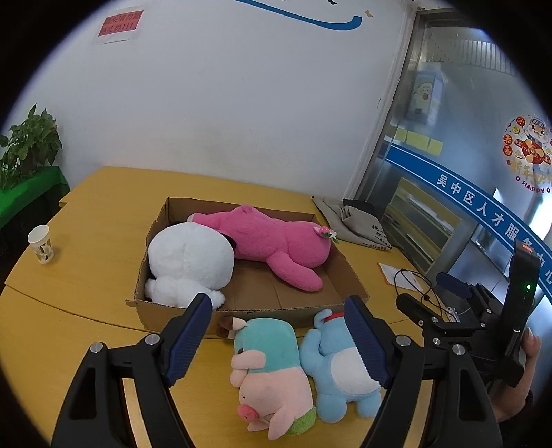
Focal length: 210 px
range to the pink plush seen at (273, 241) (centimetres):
48.1
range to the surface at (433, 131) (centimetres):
70.6
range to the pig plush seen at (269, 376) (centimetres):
22.9
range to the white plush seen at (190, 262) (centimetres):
31.4
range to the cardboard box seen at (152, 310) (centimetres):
25.9
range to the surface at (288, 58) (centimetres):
68.2
